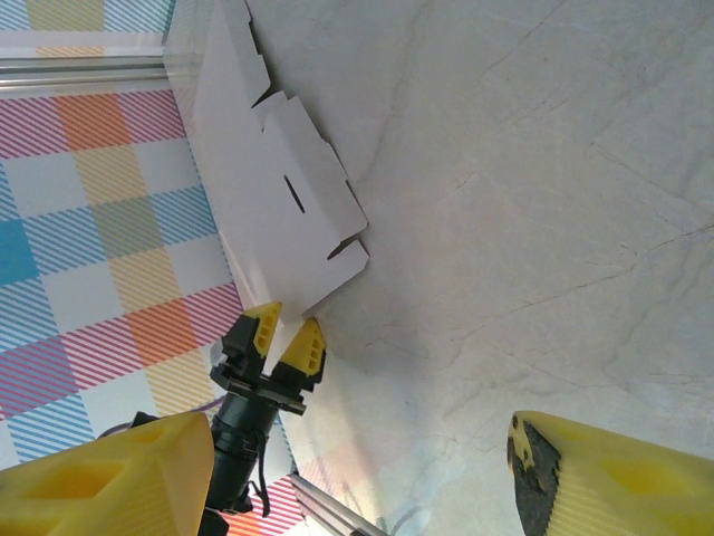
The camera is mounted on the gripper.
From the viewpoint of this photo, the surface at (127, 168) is 699 millimeters away.
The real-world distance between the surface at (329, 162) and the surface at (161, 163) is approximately 479 millimeters.
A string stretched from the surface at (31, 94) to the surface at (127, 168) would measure 161 millimeters.
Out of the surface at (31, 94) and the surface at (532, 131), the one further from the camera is the surface at (31, 94).
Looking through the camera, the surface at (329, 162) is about 361 millimeters away.
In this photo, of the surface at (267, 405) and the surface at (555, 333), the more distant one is the surface at (267, 405).
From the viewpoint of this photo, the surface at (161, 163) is 725 millimeters away.
